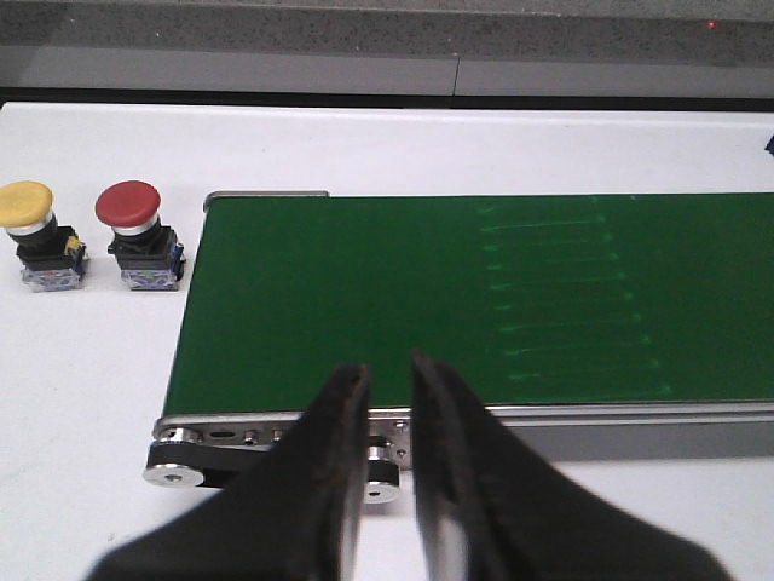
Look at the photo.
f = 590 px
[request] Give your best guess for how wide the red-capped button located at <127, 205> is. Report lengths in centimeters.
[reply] 3.7cm
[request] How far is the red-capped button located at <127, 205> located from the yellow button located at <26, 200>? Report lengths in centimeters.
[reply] 6.2cm
